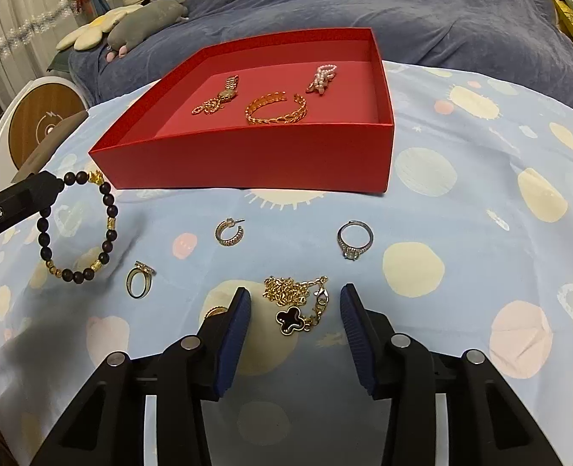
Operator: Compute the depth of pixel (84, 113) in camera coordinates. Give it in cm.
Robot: 39.1 cm
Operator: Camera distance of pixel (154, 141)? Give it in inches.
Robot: 5.9 in
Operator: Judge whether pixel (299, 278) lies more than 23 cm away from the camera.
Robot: no
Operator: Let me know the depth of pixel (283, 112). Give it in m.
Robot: 0.228 m
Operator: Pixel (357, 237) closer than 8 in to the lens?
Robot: yes
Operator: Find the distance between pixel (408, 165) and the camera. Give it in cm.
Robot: 16.7 cm
